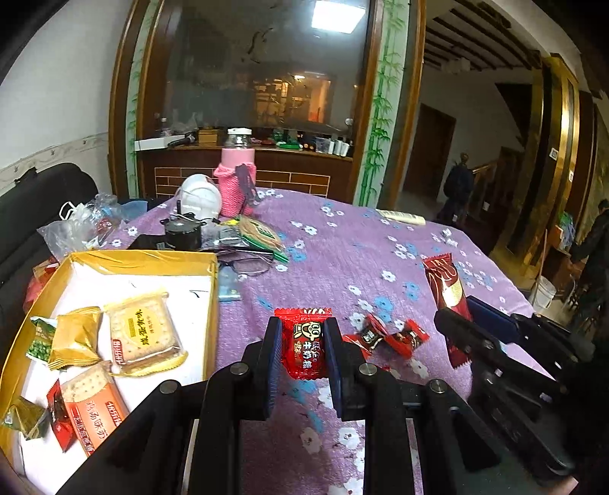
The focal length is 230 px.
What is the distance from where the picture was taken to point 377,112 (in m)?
1.065

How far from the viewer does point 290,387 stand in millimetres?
174

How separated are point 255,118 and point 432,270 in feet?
4.342

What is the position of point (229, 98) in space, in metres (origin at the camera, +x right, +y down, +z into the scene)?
(-0.402, -0.926, 1.040)

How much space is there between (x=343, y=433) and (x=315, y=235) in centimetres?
34.6

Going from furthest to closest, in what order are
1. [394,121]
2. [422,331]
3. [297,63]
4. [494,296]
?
1. [394,121]
2. [297,63]
3. [494,296]
4. [422,331]

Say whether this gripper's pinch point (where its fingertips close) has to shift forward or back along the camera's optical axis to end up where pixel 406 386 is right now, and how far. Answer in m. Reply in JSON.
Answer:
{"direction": "back", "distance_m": 0.061}

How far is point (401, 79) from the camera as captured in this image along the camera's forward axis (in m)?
0.934

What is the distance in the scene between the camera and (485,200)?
2.517m

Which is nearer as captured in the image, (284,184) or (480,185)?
(284,184)

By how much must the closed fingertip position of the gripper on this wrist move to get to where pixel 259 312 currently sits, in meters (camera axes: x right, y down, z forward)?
(-0.045, 0.020, 0.119)

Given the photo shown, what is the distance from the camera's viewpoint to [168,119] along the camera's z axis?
1.069m

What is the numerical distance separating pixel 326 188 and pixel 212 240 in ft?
3.114

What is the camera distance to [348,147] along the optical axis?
104.7 cm

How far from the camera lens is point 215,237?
1.077ft

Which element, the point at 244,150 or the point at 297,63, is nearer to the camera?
the point at 244,150

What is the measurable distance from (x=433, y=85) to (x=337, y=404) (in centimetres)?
528.2

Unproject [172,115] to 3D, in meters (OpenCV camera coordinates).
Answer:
(-0.779, -0.894, 1.059)

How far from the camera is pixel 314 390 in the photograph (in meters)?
0.187

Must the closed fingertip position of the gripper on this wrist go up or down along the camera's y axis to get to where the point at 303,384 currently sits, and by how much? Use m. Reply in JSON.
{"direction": "down", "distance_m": 0.075}

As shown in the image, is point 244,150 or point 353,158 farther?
point 353,158

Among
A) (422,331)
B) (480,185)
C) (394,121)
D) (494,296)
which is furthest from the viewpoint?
(480,185)

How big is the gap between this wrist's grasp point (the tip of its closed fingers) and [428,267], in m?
0.102

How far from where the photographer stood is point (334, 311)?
28.0cm

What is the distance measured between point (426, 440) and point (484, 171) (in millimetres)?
3637

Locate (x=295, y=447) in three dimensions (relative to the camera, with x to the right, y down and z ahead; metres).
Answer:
(-0.004, 0.142, 0.138)

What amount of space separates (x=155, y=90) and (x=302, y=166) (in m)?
1.039
